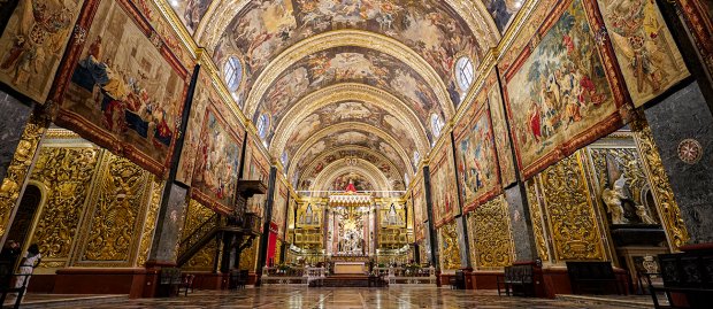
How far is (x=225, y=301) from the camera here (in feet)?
21.4

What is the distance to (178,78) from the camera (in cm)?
956

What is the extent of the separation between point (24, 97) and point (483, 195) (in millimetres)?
12270

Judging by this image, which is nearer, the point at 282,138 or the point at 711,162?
the point at 711,162

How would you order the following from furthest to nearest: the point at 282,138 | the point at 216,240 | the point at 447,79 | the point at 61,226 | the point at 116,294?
the point at 282,138 > the point at 447,79 > the point at 216,240 > the point at 61,226 > the point at 116,294

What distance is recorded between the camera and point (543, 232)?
28.0ft

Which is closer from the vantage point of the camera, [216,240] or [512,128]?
[512,128]

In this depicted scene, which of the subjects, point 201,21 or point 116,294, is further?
point 201,21

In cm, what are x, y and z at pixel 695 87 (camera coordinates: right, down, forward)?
(475, -93, 444)

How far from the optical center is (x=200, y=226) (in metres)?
12.7

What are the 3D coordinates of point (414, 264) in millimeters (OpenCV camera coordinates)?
(3565, 6776, 19453)

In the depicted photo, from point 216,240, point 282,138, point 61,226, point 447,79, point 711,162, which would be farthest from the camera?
point 282,138

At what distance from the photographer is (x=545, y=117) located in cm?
817

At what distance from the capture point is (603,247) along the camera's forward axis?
9016 mm

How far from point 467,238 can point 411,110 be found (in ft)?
30.8

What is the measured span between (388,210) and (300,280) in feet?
44.9

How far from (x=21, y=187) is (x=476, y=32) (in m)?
12.6

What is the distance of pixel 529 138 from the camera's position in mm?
8914

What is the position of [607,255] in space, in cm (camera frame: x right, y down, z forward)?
(712, 287, 898)

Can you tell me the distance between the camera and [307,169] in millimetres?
30234

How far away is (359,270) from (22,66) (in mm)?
19678

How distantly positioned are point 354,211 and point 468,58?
831 inches

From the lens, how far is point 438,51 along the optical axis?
14.4 m
